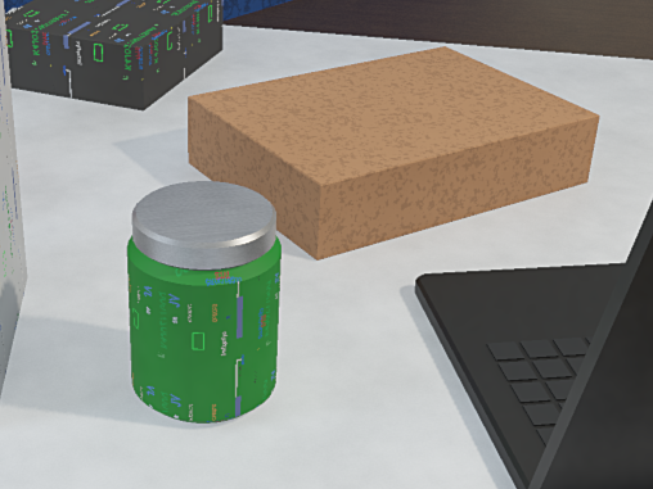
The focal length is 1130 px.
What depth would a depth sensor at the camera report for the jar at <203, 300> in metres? around 0.528 m
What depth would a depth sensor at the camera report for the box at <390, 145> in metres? around 0.756 m
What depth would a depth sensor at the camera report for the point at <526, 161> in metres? around 0.798 m
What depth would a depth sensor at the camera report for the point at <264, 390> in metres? around 0.574 m
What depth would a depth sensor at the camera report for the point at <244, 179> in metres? around 0.776 m
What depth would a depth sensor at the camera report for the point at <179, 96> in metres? around 0.962 m
